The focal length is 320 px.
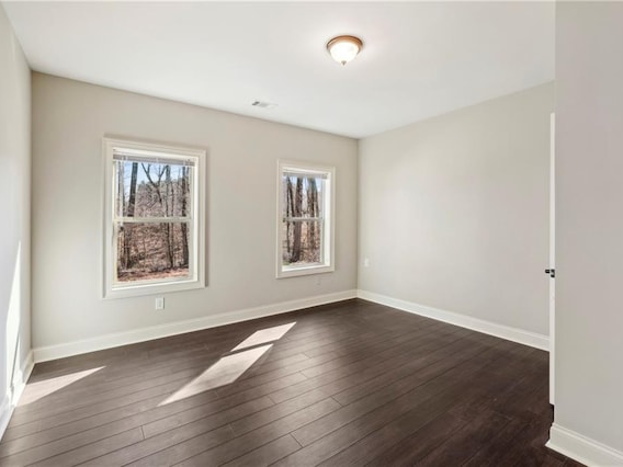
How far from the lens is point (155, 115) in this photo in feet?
11.6

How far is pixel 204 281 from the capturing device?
153 inches

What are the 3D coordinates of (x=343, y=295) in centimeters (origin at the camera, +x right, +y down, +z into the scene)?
(53, 102, 526)

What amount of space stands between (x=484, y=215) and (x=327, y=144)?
249 centimetres

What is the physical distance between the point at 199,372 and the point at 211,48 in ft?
8.76

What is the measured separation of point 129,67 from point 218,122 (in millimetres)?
1207

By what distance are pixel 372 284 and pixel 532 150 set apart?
9.29 ft

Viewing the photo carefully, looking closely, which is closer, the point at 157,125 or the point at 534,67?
the point at 534,67

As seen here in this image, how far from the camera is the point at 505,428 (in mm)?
1996

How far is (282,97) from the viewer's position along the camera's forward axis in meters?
3.55

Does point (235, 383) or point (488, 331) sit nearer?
point (235, 383)

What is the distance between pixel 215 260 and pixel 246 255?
1.36ft

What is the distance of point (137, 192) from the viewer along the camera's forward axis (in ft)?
11.6

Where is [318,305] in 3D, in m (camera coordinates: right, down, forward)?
(0.11, 1.10, 4.90)

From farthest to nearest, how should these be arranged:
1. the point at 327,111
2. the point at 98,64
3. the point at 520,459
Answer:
1. the point at 327,111
2. the point at 98,64
3. the point at 520,459

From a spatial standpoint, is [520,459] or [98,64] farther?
[98,64]

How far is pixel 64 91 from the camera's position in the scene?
3.06 metres

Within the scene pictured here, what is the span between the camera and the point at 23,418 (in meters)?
2.11

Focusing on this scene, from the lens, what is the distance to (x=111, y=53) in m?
2.63

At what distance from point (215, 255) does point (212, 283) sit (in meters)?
0.34

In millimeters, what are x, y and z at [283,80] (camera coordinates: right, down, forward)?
(-273, -1493, 3133)

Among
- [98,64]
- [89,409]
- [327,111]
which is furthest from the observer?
[327,111]

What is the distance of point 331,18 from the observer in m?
2.18
